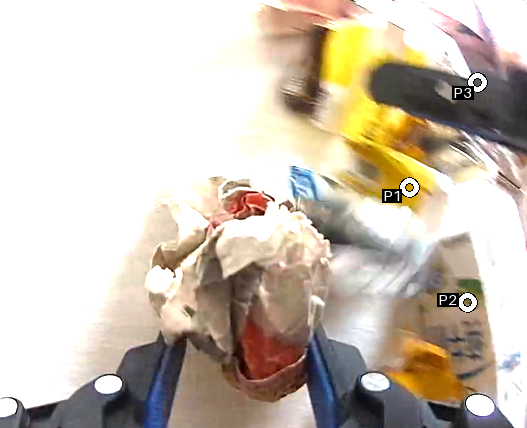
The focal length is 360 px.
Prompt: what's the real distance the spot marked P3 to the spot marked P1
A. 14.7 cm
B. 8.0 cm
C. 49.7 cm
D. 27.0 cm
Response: B

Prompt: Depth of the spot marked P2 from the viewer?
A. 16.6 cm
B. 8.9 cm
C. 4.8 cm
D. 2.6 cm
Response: A

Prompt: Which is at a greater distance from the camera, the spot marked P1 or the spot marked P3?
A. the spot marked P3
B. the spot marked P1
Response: B

